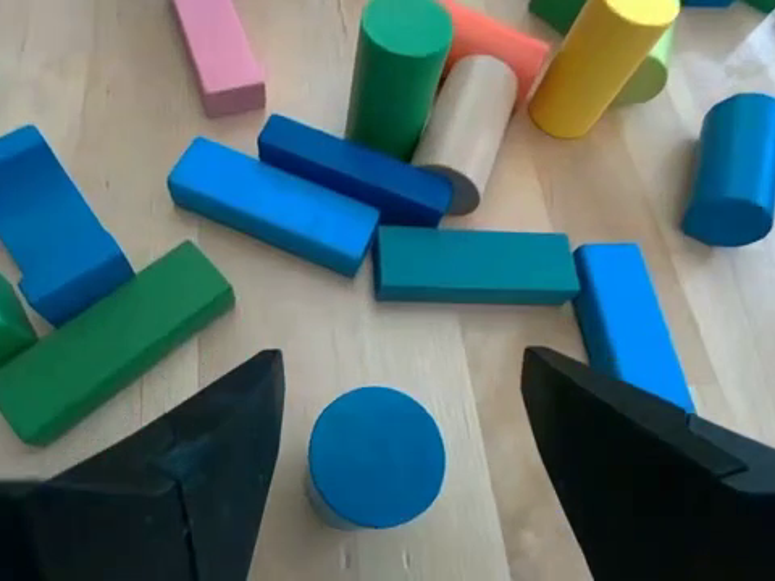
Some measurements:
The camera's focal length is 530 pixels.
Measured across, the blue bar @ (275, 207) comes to 25mm.
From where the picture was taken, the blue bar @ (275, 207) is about 185mm away.
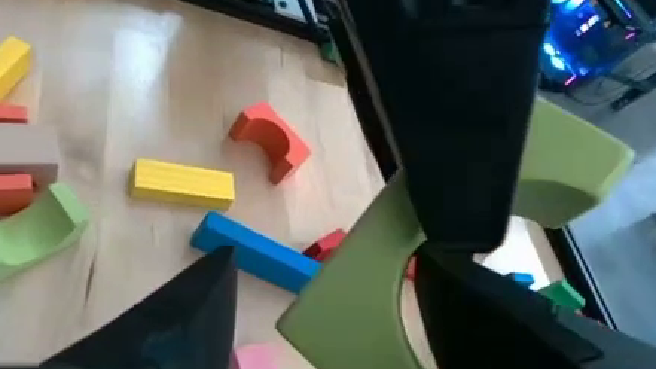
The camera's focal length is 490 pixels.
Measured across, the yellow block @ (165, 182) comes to 27mm.
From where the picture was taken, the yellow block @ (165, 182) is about 332mm away.
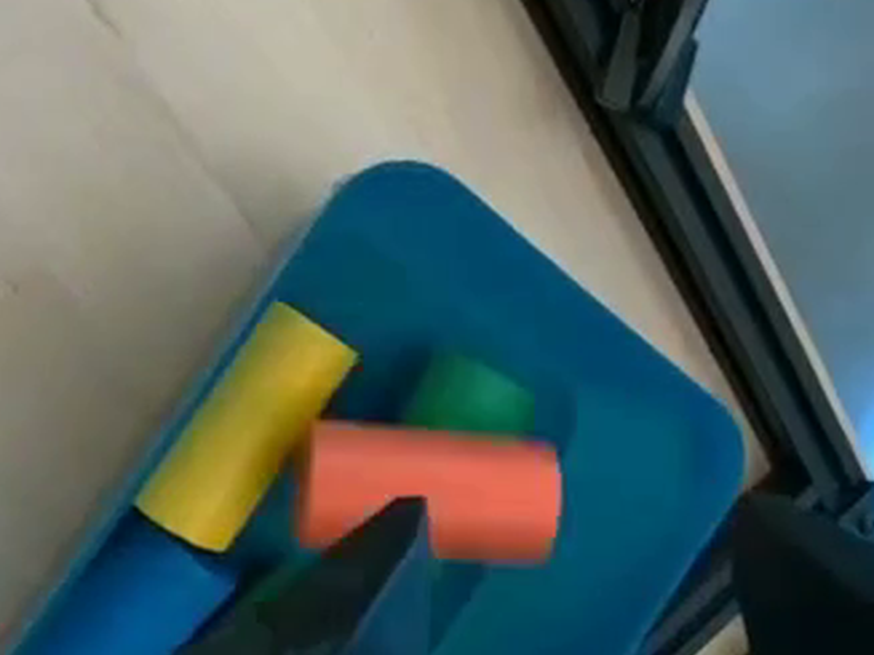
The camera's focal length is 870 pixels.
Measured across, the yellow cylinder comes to 23mm.
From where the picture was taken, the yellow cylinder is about 205mm away.
